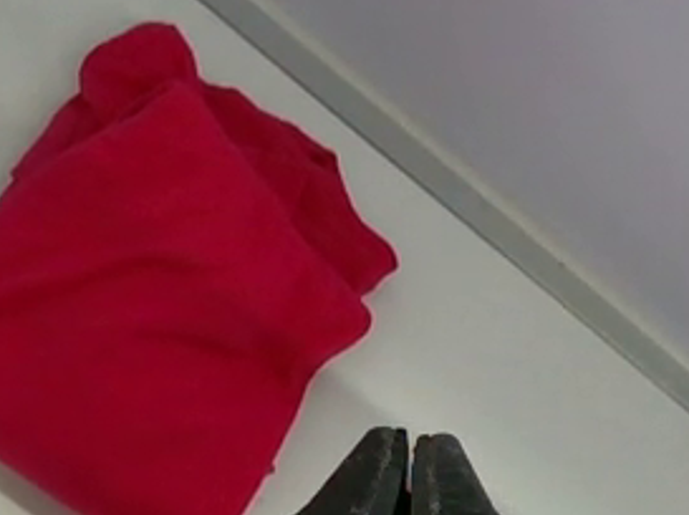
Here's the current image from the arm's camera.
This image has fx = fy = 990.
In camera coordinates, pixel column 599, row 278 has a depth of 55.7 centimeters.
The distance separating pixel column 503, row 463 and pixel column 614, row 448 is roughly 7.1 centimeters.
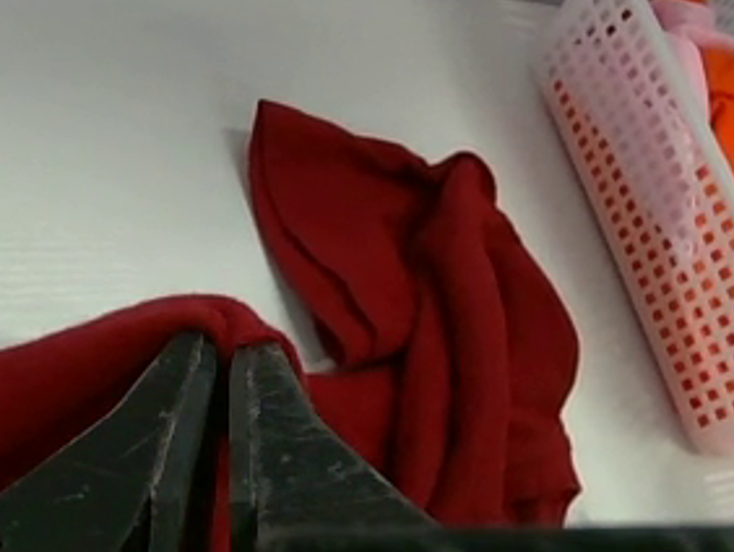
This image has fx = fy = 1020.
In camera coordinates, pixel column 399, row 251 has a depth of 48.9 centimeters.
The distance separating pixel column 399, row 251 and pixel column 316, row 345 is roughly 7.0 centimeters.
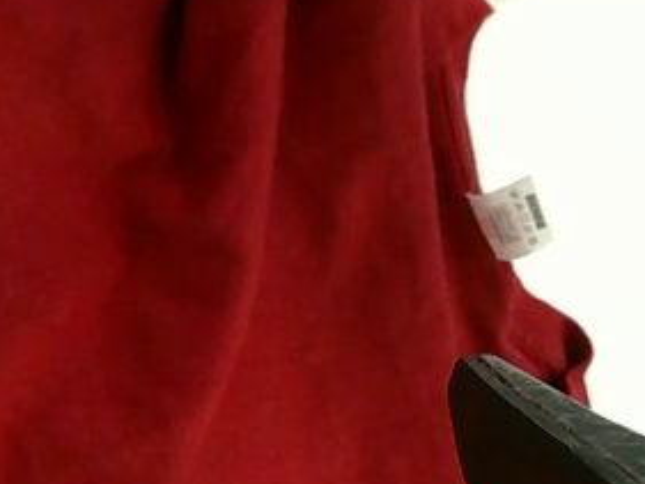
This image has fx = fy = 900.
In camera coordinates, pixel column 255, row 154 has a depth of 20.0 centimeters.
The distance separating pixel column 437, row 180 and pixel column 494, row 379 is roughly 17.6 centimeters.
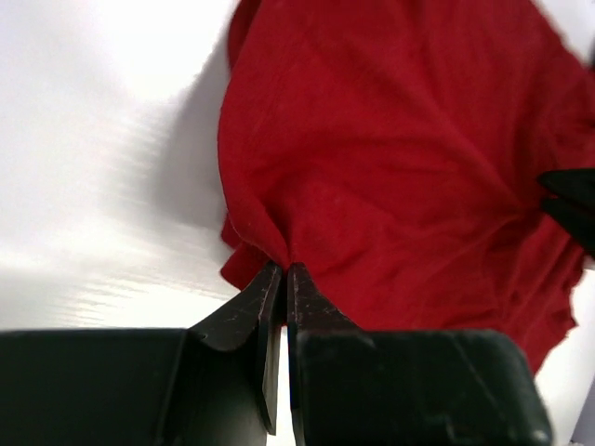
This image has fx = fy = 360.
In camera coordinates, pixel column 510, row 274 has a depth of 33.7 centimeters.
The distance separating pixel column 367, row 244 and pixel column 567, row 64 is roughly 24.9 centimeters.
